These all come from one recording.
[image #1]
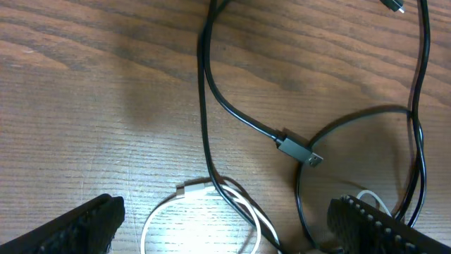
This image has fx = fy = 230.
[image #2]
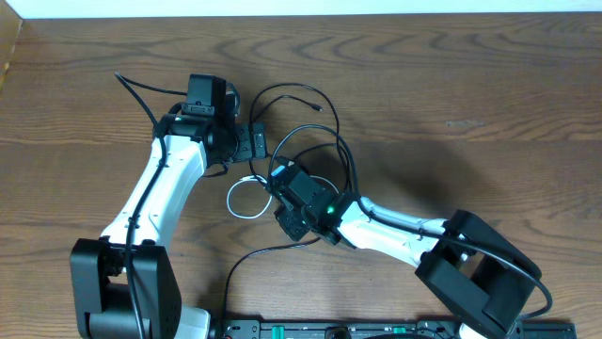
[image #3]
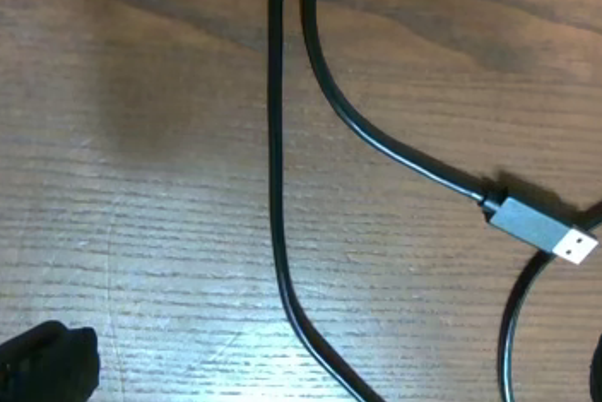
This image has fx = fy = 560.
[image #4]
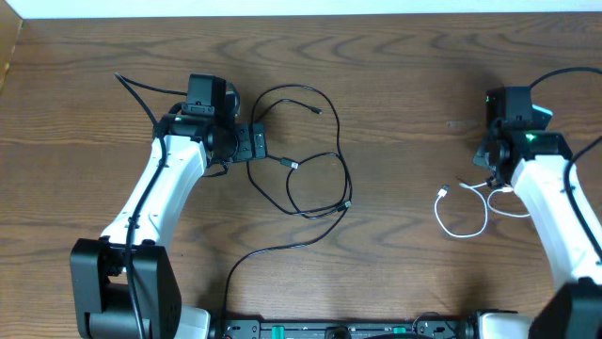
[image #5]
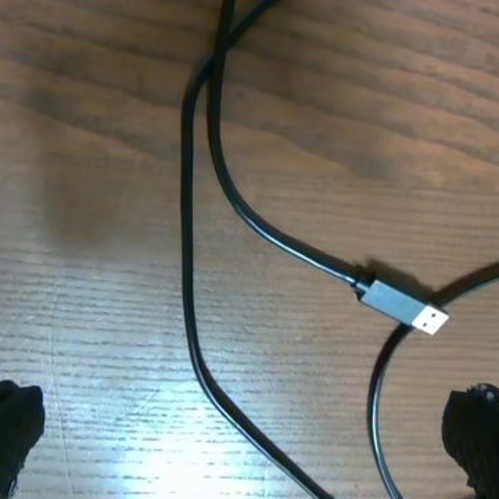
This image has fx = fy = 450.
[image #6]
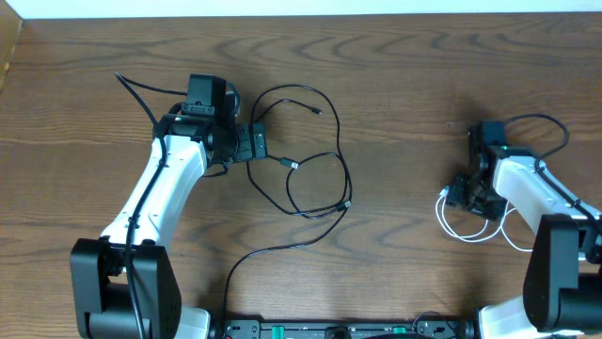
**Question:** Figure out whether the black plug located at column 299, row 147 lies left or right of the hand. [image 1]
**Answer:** Right.

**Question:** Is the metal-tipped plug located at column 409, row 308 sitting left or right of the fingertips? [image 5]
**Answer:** Right, no doubt.

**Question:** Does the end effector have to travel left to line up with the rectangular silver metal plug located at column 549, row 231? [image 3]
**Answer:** No

